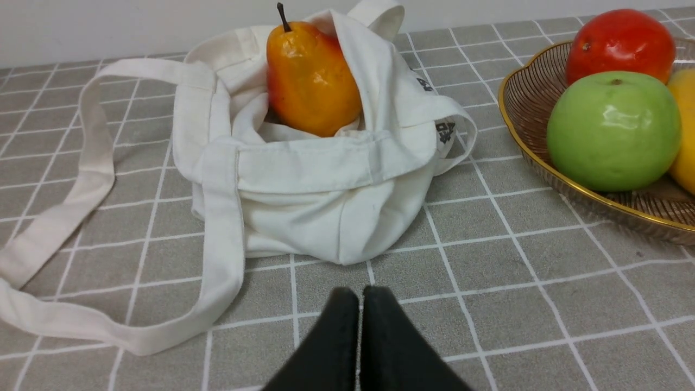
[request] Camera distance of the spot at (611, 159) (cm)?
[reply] The depth is 30 cm.
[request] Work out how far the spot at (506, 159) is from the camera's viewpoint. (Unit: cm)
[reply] I'd say 38 cm.
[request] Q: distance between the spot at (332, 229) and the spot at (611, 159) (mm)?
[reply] It's about 176 mm.
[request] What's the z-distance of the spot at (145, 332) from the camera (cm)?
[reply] 26 cm or so.
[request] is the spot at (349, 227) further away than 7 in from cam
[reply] yep
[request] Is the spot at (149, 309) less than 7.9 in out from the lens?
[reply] nope
